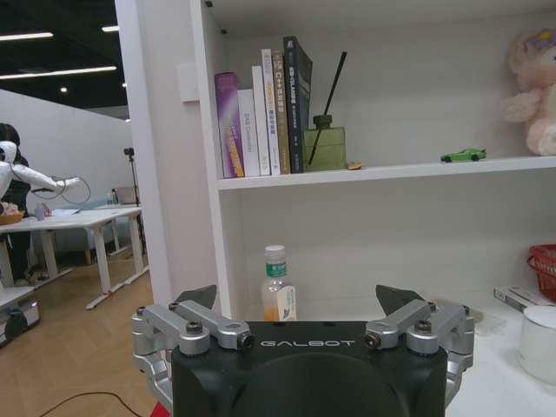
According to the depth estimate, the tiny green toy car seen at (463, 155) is 68 centimetres from the camera.
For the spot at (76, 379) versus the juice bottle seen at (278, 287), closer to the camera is the juice bottle seen at (278, 287).
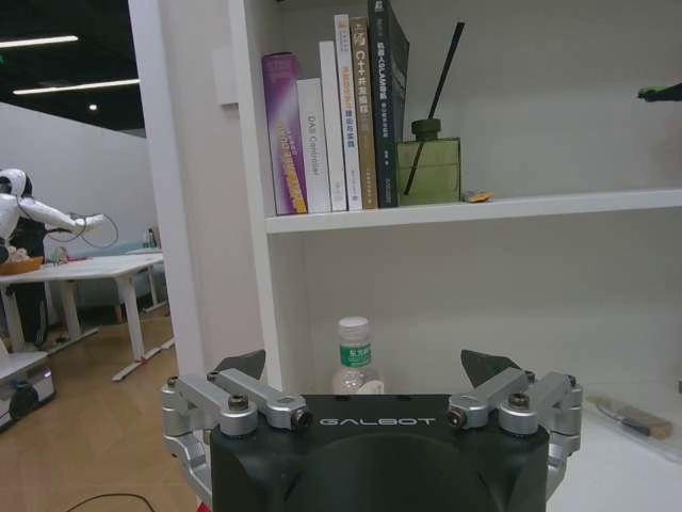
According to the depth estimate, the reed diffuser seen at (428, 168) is 59 centimetres from the camera.
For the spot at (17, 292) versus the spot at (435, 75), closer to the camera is the spot at (435, 75).
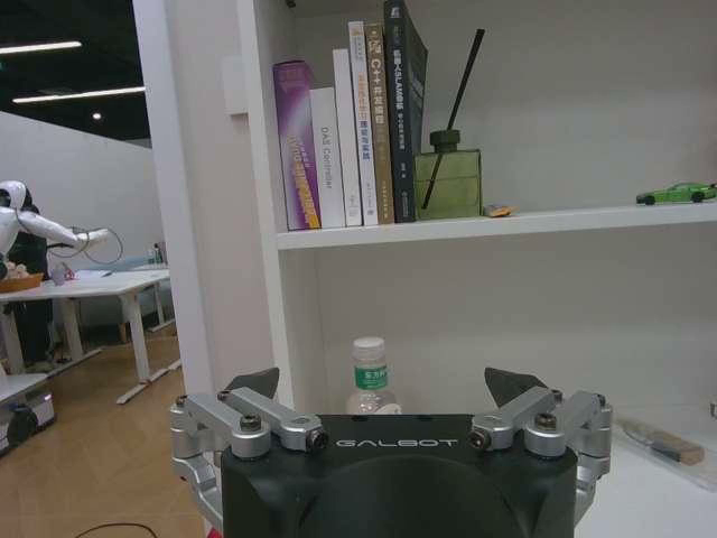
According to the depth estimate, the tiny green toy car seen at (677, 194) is 53 centimetres from the camera.
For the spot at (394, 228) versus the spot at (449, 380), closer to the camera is the spot at (394, 228).
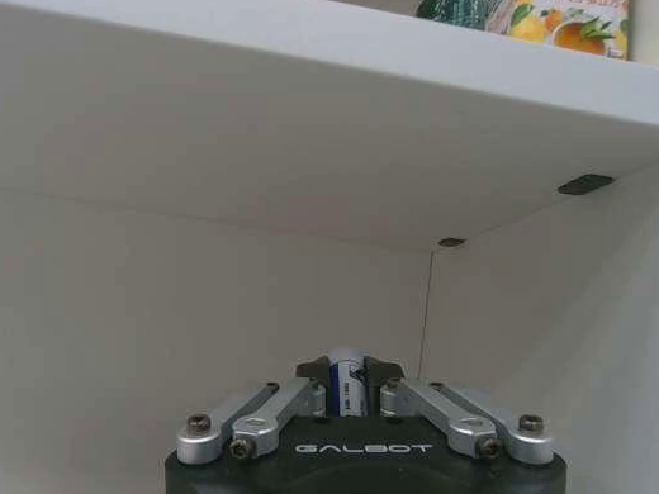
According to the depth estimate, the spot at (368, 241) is 35 centimetres from the camera.
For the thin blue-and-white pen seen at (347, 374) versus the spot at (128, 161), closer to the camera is the thin blue-and-white pen seen at (347, 374).
